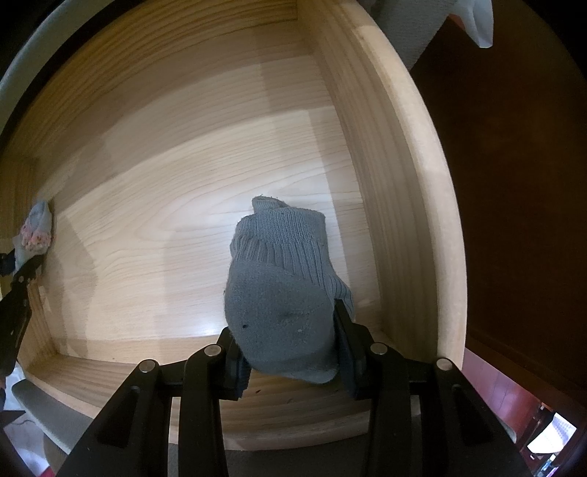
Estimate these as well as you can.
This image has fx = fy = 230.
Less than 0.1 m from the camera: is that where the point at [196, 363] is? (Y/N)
Y
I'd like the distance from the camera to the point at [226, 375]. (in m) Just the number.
0.070
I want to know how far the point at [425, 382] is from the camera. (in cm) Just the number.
6.4
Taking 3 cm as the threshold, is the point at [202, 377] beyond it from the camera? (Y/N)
Y
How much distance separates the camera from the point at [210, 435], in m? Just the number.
0.042
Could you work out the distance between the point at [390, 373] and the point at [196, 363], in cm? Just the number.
7.0
